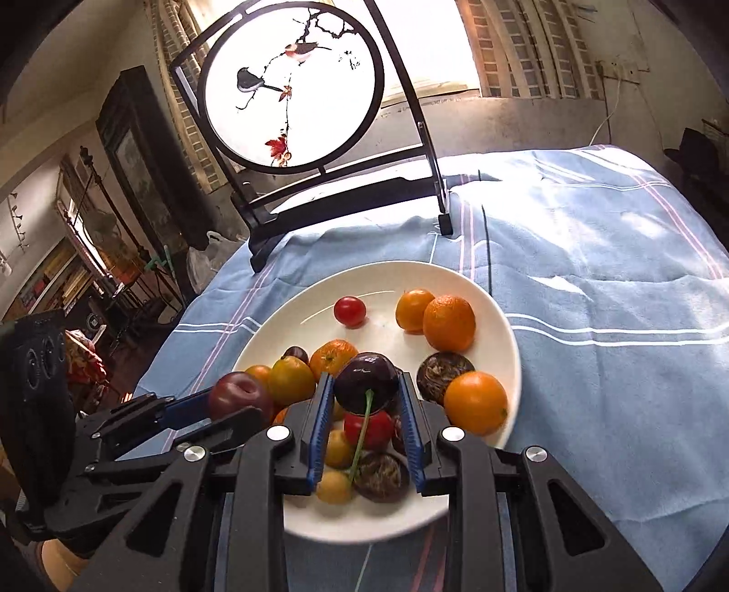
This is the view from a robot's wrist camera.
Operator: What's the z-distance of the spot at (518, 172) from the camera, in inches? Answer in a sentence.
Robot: Relative to the camera, the spot at (518, 172) sits at a depth of 16.2in.
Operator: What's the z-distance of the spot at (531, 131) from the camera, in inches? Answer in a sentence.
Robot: Relative to the camera, the spot at (531, 131) sits at a depth of 29.0in.
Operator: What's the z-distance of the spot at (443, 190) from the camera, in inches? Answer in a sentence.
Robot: Relative to the camera, the spot at (443, 190) sits at a depth of 14.3in.
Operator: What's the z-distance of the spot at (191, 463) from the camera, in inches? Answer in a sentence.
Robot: Relative to the camera, the spot at (191, 463) sits at a depth of 2.4in.
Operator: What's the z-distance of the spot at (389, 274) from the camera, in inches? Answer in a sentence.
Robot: Relative to the camera, the spot at (389, 274) sits at a depth of 11.2in.
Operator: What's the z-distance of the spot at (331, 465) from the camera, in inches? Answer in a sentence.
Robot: Relative to the camera, the spot at (331, 465) sits at a depth of 6.7in.
